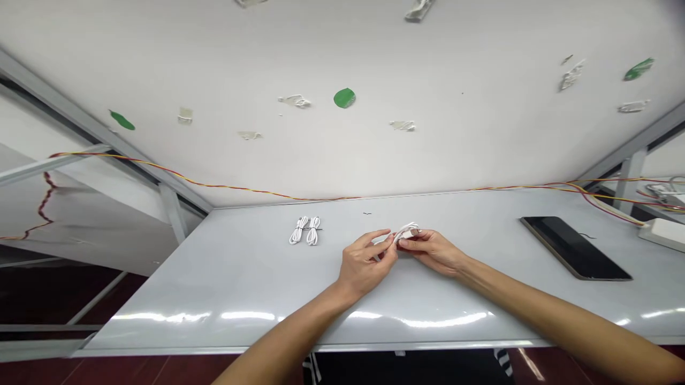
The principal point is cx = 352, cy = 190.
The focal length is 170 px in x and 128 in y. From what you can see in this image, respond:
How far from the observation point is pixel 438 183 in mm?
570

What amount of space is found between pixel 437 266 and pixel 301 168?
0.49 metres

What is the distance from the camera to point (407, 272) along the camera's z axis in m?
0.33

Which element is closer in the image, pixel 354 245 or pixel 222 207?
pixel 354 245

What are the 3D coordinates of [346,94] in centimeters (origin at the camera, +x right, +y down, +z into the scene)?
(-1.0, -22.4, 30.1)

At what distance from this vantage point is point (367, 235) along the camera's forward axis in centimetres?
30.5

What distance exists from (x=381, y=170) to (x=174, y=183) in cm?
59.9

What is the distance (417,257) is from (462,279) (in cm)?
7.8

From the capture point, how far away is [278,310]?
0.38 meters

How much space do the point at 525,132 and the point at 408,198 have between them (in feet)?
1.62

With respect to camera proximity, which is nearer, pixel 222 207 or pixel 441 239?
pixel 441 239

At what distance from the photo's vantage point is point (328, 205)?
0.52 metres

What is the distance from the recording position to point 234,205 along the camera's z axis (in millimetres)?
551

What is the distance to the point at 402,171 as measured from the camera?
1.910 ft

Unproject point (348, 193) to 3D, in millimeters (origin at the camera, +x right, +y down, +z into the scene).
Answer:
(-12, 12, 567)

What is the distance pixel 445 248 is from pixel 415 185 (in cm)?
32.6

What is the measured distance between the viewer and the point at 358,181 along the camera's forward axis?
0.58 metres

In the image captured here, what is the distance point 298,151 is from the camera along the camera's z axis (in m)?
0.58

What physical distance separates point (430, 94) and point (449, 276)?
0.70 metres

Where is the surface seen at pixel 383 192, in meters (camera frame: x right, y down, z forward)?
(0.104, 0.009, 0.569)
